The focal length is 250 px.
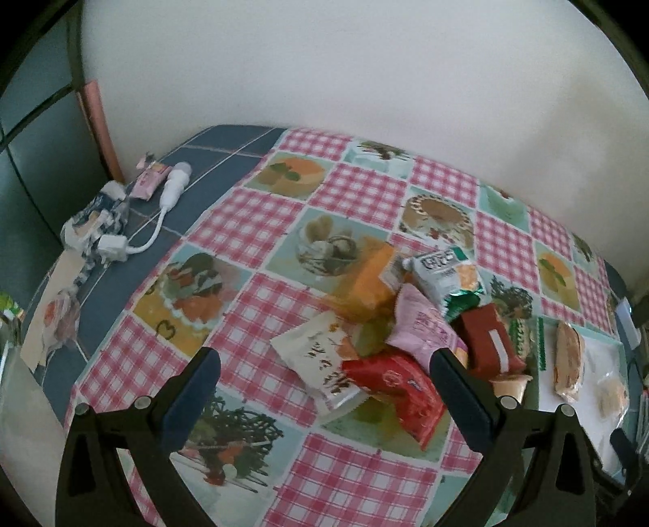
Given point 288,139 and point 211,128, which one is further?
point 211,128

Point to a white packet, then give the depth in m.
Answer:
(316,357), 0.201 m

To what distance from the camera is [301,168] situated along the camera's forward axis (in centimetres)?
39.1

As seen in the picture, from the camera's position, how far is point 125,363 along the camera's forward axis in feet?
0.65

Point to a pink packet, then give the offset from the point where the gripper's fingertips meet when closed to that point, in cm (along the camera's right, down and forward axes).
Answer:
(422, 328), offset (7.4, 0.3, 4.4)

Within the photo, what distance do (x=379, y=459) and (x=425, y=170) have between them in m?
0.42

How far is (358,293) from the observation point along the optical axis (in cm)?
21.4

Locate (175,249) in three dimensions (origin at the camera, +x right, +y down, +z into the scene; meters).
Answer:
(-0.197, -0.039, 0.290)

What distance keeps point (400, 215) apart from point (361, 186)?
0.08 meters

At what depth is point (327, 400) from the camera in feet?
0.59

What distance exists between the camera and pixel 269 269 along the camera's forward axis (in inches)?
10.80

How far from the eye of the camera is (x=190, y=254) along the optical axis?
0.28 meters

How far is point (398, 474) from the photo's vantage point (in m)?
0.15

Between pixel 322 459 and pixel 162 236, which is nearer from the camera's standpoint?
pixel 322 459

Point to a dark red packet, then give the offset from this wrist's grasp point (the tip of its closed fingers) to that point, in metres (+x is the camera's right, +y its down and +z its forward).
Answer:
[486, 340], offset (0.153, 0.023, 0.060)

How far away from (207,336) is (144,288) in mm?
121

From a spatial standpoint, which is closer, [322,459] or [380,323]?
[322,459]

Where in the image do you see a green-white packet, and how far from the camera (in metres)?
(446,271), 0.216 metres

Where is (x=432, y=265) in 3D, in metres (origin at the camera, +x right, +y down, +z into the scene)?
(0.103, -0.012, 0.220)

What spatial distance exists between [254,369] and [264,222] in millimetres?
192

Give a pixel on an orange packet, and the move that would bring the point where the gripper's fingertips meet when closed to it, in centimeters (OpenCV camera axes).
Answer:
(369,279), offset (4.1, -3.4, 8.9)

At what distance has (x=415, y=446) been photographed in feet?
0.56
